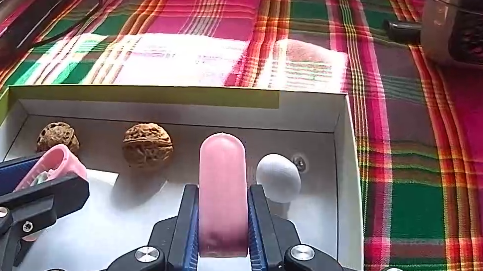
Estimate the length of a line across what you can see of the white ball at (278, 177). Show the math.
Real span ≈ 2.7 cm
Endpoints: (264, 156), (293, 200)
Span in pixels = √((293 − 264)² + (200 − 156)²) = 53 px
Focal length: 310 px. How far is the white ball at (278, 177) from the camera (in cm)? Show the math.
Distance = focal length × real span ÷ span in pixels = 310 × 2.7 ÷ 53 = 15.8 cm
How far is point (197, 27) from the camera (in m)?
0.27
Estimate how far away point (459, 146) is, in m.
0.16
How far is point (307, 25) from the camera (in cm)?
25.7
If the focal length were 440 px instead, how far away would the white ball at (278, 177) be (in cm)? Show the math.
Distance = focal length × real span ÷ span in pixels = 440 × 2.7 ÷ 53 = 22.4 cm
